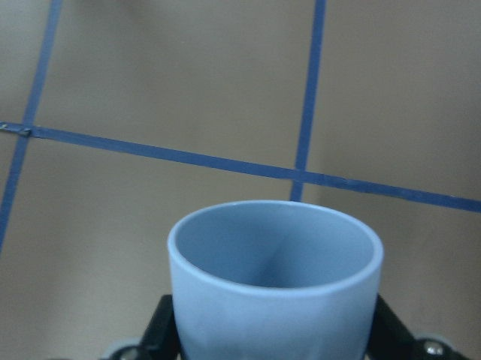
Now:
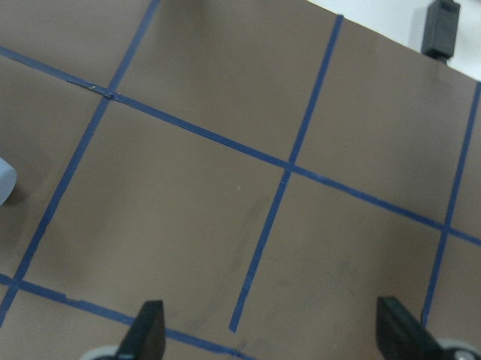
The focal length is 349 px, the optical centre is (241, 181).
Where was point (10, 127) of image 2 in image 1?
out of view
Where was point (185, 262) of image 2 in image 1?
hidden
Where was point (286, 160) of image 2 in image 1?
[290, 165]
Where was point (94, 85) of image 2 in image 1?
[5, 124]
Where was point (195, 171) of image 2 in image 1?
[158, 211]
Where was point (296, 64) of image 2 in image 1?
[278, 21]
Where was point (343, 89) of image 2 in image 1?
[358, 38]
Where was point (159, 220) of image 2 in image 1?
[122, 292]
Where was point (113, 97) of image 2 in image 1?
[31, 133]
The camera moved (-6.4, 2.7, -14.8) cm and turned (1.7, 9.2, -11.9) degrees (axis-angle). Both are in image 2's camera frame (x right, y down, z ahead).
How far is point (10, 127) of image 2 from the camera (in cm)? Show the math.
Match in image 1: out of view, so can't triangulate
Depth by eye ≈ 39.9 cm
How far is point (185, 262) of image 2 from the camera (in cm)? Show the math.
Match in image 1: hidden, so can't triangulate
Depth by eye ≈ 41.2 cm
